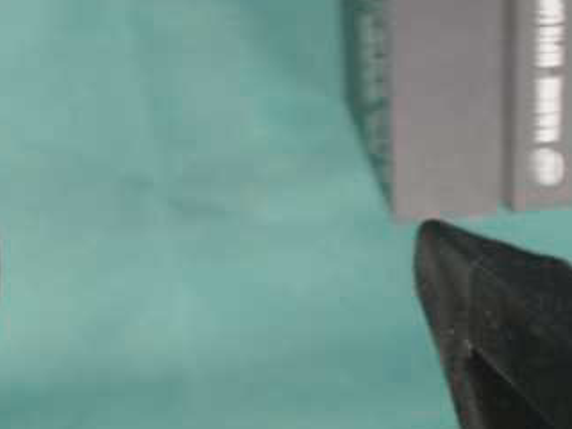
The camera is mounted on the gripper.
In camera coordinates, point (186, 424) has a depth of 19 inches.
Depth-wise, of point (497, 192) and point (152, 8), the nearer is point (497, 192).
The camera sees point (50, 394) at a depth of 18 inches.
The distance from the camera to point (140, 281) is 17 inches.
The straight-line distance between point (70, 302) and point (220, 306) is 2 inches.
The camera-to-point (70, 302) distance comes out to 17 inches.
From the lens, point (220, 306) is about 18 inches away.
